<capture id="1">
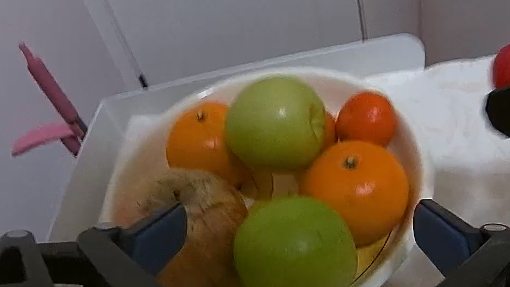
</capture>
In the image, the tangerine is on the right.
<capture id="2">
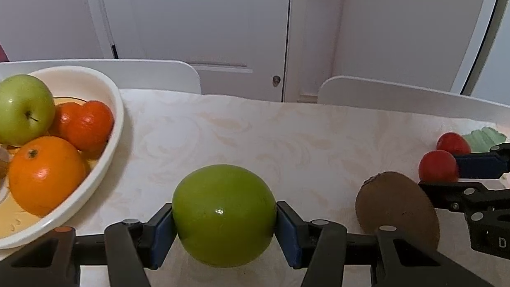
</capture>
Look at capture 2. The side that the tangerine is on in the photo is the left.
